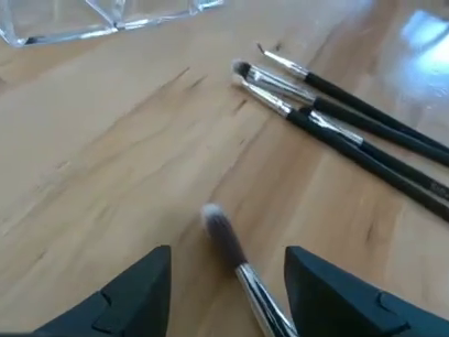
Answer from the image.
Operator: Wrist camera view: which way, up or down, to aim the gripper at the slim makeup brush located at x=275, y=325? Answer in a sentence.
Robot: That's a move down.
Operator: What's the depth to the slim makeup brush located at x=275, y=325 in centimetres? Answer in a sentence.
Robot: That's 11.7 centimetres.
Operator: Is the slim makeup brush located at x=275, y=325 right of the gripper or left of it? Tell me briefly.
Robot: Looks like right.
